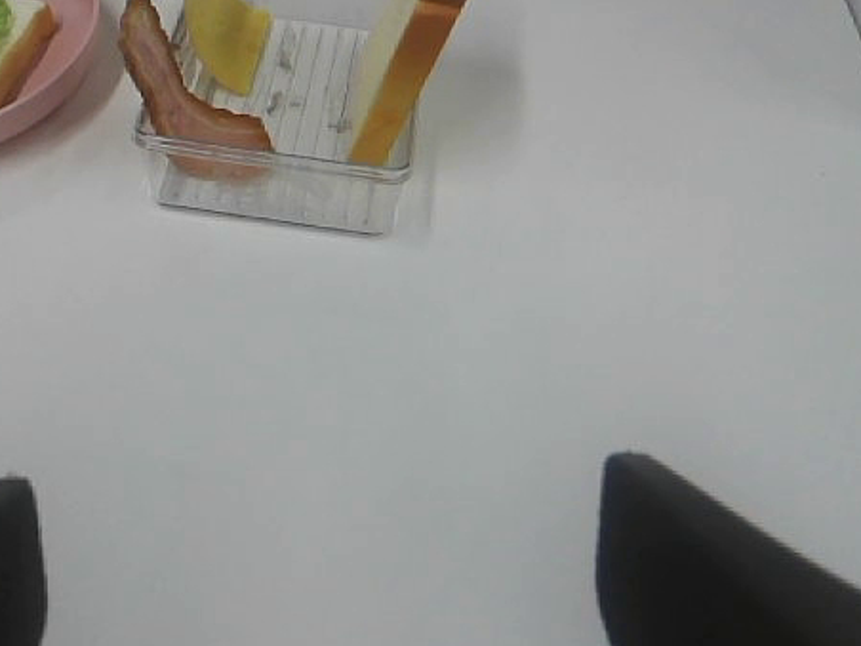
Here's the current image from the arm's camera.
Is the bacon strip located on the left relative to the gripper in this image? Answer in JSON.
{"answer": true}
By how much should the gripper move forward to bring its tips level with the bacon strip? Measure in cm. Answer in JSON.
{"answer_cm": 36.0}
